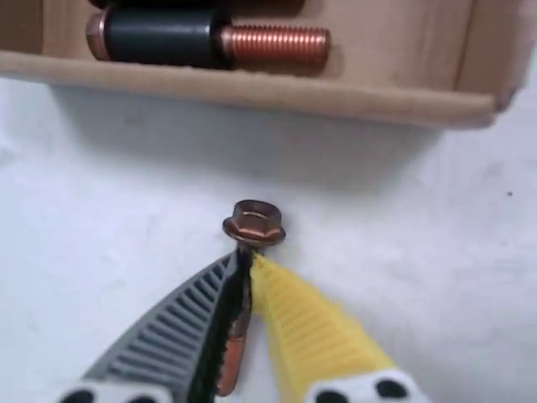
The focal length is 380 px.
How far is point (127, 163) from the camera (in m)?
0.147
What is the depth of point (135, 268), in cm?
15.3
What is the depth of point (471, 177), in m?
0.109
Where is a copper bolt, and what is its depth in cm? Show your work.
Location: (253, 225)
Opposite edges: (234, 208), (280, 241)
Size in the image = sqrt((280 - 234)^2 + (241 - 208)^2) = 57 px
Actual size: about 1.8 cm
Depth = focal length * actual size / size in the image = 380 * 1.8 / 57 = 12.0 cm
